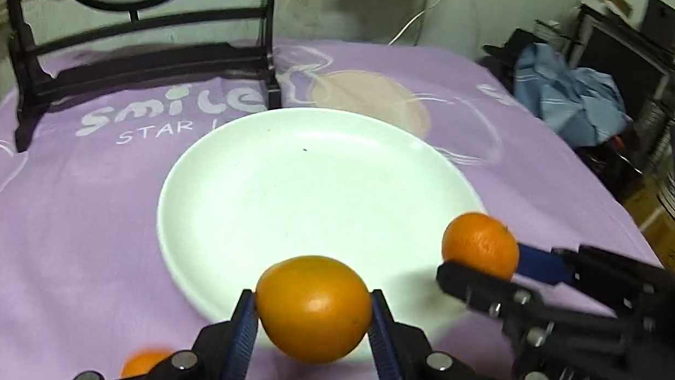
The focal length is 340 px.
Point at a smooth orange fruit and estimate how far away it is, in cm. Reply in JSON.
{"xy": [314, 308], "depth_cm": 10.1}
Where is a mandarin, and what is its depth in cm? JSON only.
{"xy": [480, 245], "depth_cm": 14.8}
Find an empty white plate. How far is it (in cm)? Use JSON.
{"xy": [311, 204], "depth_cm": 28.1}
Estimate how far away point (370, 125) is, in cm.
33.1
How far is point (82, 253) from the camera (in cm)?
22.0
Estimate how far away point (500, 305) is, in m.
0.119
